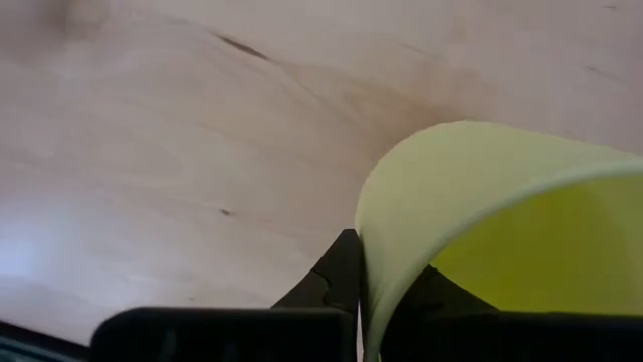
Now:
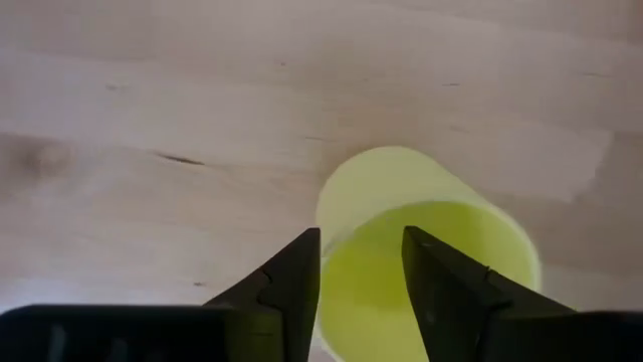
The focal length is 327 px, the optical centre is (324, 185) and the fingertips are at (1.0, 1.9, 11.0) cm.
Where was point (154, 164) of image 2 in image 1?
[207, 47]
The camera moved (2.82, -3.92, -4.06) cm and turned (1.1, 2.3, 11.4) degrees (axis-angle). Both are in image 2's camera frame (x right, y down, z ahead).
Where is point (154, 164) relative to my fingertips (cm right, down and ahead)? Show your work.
Same point in image 1: (207, 47)
Lens distortion: small
With the camera's turn undone = (207, 47) rotated by (-1.1, -2.3, -11.4) degrees = (168, 79)
Parallax in y = 79 - 164 = -85 px
Pixels from centre = 79 - 185 = -106 px
Depth = (focal length * move down - pixels from centre * move ahead) / parallax = (327 * (-3.92) - (-106) * (-4.06)) / (-85) = (-1281.84 - 430.36) / (-85) = -1712.2 / (-85) = 20.1 cm
Right of the camera = (x - centre x) * depth / focal length = (154 - 324) * 20.1 / 327 = -10.4 cm
Down from the camera = (y - centre y) * depth / focal length = (164 - 185) * 20.1 / 327 = -1.3 cm
Offset = (right, down, depth) - fingertips = (-10.4, -1.3, 20.1) - (1.0, 1.9, 11.0) = (-11.4, -3.2, 9.1) cm
Would closing now pinch that exact spot? no
